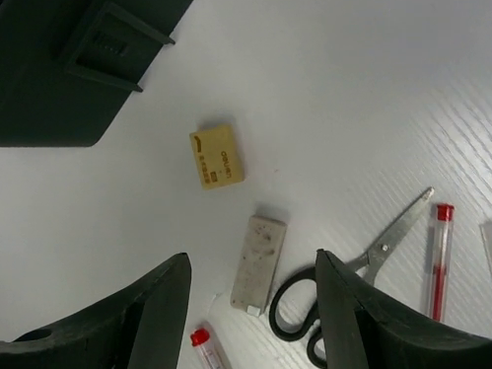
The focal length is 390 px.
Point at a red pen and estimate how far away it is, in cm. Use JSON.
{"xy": [443, 238], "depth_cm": 19.9}
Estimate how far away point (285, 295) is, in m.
0.227
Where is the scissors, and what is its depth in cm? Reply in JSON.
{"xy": [373, 259], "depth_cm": 21.0}
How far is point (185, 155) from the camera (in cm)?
22.9
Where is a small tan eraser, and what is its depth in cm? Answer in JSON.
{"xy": [219, 164], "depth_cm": 21.4}
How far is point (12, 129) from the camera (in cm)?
16.9
